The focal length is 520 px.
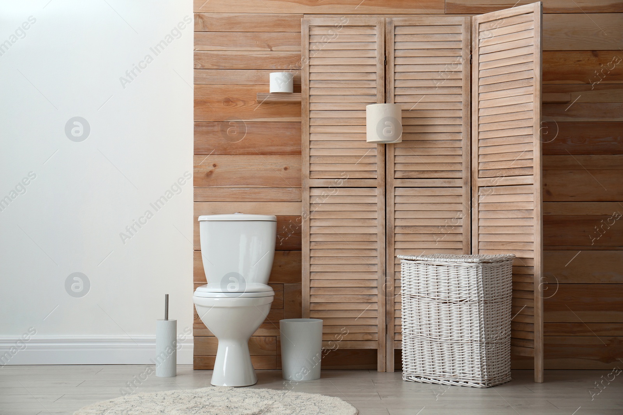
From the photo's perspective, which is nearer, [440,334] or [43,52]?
[440,334]

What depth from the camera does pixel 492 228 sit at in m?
2.47

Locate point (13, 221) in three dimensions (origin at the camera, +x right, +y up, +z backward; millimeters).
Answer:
(-1572, -72, -2732)

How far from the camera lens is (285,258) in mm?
2648

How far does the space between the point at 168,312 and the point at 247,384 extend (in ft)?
1.88

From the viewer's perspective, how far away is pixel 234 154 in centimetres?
264

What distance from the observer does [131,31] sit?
2770 millimetres

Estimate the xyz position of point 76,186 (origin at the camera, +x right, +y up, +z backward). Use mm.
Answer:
(-1245, 111, -2744)

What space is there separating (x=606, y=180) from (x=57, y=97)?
113 inches

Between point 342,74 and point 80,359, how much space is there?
1.97 m

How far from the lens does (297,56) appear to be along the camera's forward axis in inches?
105

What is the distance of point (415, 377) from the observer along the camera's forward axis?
7.64 feet

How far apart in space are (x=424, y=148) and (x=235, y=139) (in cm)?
95

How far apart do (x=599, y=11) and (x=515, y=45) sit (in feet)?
2.07

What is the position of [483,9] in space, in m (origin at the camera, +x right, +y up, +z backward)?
(0.88, 1.01, -2.65)

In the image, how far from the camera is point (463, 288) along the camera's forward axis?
87.7 inches

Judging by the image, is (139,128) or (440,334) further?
(139,128)

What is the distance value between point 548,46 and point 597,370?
165 centimetres

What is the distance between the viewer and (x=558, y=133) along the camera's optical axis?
2639 mm

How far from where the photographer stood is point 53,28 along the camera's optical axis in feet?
9.04
